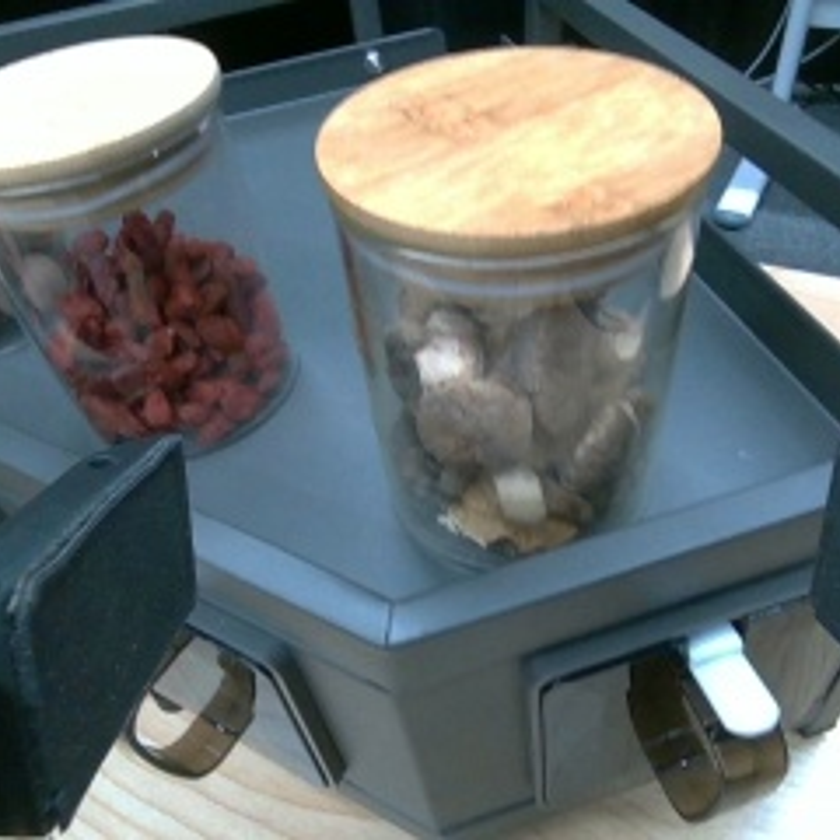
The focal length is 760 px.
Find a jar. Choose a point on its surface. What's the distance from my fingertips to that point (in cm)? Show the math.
Where the fingertips would meet: pixel (496, 464), depth ~ 11.2 cm
Jar: pixel (516, 159), depth ~ 12.0 cm
Forward = object depth - fingertip depth = 12.0 - 11.2 = 0.8 cm
Right of the fingertips ~ 0.4 cm
Down from the fingertips ~ -4.8 cm
Straight-line distance = sqrt(forward**2 + right**2 + down**2) = sqrt(0.8**2 + 0.4**2 + (-4.8)**2) = 4.9 cm
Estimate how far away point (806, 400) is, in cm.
19.6
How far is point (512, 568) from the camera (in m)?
0.146
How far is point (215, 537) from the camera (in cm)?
15.9
